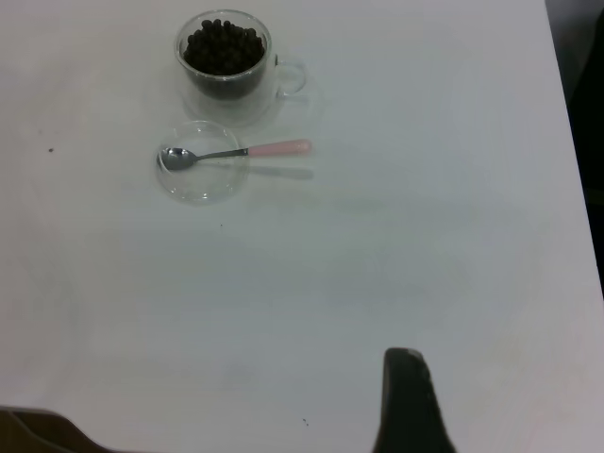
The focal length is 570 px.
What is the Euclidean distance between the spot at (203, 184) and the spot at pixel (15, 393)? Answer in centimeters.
About 23.4 cm.
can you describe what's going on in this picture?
a white tabletop is seen from above, with a clear glass cup full of small dark round pieces near the top. just below it, a spoon with a pink handle rests across a clear round dish. most of the table is empty, and dark parts that look like the gripper poke in at the bottom.
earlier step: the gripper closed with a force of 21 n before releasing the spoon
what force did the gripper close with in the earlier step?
it closed with a force of 21 n.
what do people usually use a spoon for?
it's normally used for scooping, stirring or eating food.
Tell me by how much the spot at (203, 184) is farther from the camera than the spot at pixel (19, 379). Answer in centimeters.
About 9.2 cm.
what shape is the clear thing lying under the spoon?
it's round, like a flat disc.
